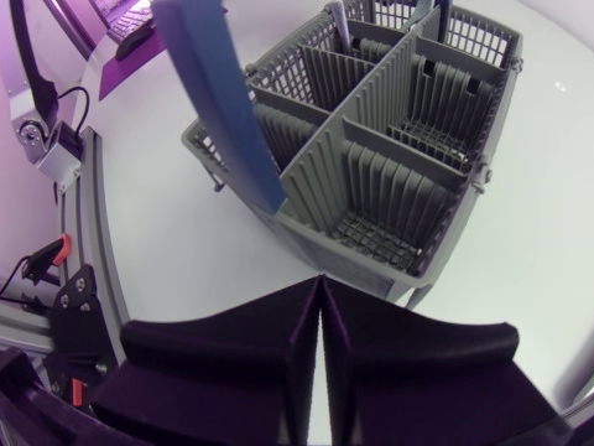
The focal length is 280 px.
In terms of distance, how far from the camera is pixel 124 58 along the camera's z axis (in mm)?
532

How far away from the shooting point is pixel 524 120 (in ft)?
0.735

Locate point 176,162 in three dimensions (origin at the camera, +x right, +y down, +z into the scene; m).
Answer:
(-0.147, -0.070, 0.312)

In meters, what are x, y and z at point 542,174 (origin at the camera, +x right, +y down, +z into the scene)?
(0.244, -0.046, 0.199)

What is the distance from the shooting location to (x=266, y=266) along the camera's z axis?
0.236 metres

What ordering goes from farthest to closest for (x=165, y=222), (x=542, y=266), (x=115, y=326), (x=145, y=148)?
(x=145, y=148), (x=165, y=222), (x=115, y=326), (x=542, y=266)

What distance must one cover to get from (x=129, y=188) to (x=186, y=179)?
3.90 inches

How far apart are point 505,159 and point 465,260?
118 mm

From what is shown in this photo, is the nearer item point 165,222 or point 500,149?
point 500,149

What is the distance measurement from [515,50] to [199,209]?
1.060 ft

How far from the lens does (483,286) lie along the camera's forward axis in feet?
0.603

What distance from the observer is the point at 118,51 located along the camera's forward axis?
1.693 feet

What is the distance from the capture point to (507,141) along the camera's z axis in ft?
0.724

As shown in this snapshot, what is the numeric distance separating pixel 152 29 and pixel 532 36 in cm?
85.8

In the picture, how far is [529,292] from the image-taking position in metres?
0.169

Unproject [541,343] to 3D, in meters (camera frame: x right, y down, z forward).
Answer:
(0.196, 0.104, 0.149)

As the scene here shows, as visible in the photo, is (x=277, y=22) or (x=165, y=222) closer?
(x=165, y=222)

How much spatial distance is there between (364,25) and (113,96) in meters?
0.534

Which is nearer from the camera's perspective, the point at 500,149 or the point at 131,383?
the point at 131,383

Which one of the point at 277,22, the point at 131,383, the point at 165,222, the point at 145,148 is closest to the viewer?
the point at 131,383

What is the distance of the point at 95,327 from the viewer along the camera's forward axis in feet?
0.660

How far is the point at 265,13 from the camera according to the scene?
42.9 centimetres

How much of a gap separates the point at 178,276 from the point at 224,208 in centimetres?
8.1
